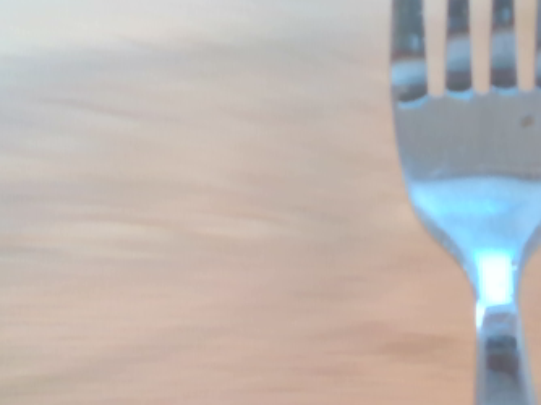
Q: distance between the spot at pixel x=33, y=329 and the spot at pixel x=187, y=59 in centimeters? Tell me briefly.
My estimate is 7.3 cm.
How far does the spot at pixel x=187, y=59 lie from the point of view of this shot in centimeters? Tell me briefly.
About 23.1 cm.
What's the depth of the spot at pixel x=51, y=135 in this frame in centimeters? Tell me briefly.
I'd estimate 23.3 cm.
Distance, the spot at pixel x=51, y=135 to the spot at pixel x=68, y=140 in centimeters? Tell me briefly.
About 0.4 cm.
